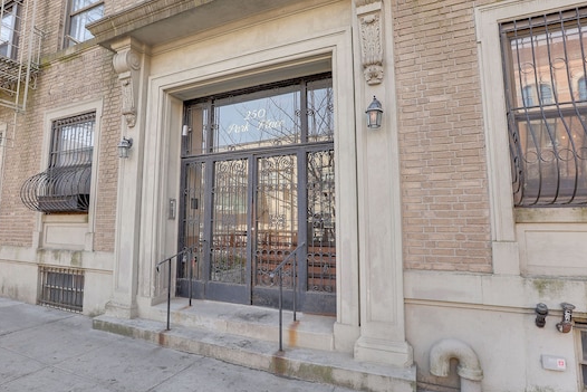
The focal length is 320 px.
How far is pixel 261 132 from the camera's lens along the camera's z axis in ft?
16.4

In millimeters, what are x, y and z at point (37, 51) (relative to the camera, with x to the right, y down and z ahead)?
(-5583, -3135, 6687)

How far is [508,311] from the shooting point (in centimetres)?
312

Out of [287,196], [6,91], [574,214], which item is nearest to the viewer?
[574,214]

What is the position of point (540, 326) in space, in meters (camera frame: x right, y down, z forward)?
(2.17, 1.15, 3.02)

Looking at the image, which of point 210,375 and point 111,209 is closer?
point 210,375

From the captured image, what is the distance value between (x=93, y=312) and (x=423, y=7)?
6.53m

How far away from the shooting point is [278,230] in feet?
15.3

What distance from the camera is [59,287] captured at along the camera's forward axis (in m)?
5.96

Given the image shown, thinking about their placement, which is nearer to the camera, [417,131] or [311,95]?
[417,131]

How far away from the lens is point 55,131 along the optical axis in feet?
20.7

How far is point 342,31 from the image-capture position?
3.92 metres

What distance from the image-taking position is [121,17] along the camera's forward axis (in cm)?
464

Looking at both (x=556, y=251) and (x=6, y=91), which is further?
(x=6, y=91)

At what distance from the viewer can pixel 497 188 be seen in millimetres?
3233

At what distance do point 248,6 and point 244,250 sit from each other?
343 cm

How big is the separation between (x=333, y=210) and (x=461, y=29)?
2485mm

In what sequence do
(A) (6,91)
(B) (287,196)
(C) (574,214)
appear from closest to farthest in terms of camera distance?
1. (C) (574,214)
2. (B) (287,196)
3. (A) (6,91)

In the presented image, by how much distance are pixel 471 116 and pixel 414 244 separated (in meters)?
1.41

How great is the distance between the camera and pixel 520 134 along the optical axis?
3361mm

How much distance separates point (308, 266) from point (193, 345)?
5.65 feet

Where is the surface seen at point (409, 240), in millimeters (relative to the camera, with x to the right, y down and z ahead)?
(1191, 459, 3456)

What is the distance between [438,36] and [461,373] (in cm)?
335
